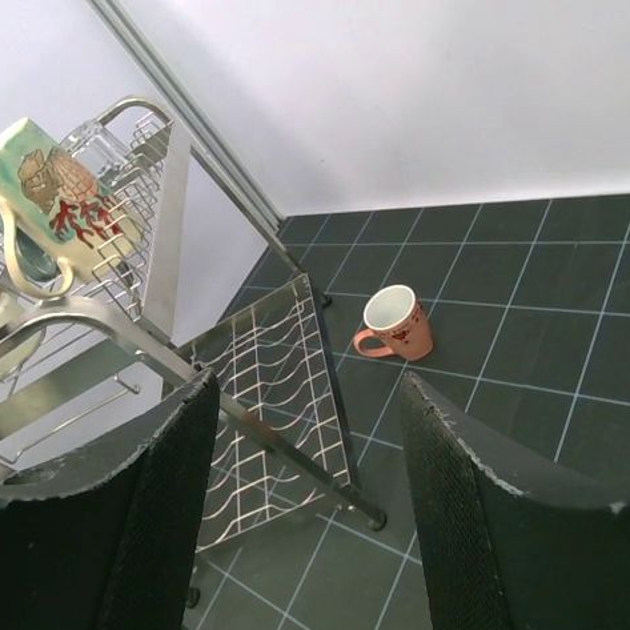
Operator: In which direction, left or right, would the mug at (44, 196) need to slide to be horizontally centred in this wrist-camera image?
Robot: right
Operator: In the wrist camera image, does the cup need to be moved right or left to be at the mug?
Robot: left
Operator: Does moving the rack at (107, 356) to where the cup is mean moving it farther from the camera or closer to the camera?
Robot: farther
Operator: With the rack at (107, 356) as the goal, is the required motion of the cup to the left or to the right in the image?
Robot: left
